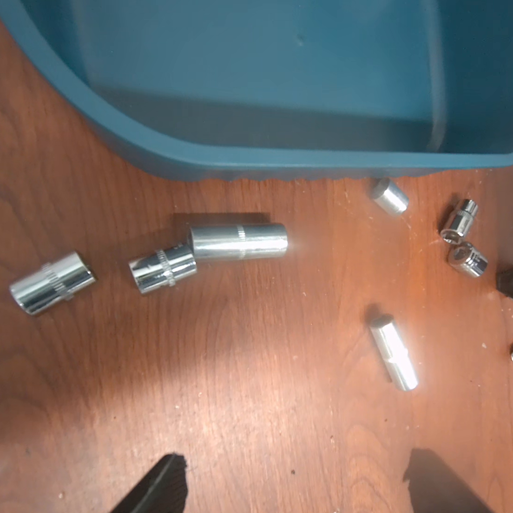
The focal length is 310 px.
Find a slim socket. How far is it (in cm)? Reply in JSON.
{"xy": [392, 351], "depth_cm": 20.3}
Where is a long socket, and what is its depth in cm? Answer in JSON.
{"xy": [239, 241], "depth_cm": 14.9}
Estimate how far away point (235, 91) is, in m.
0.16
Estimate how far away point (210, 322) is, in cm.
16.1
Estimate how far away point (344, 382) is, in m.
0.20
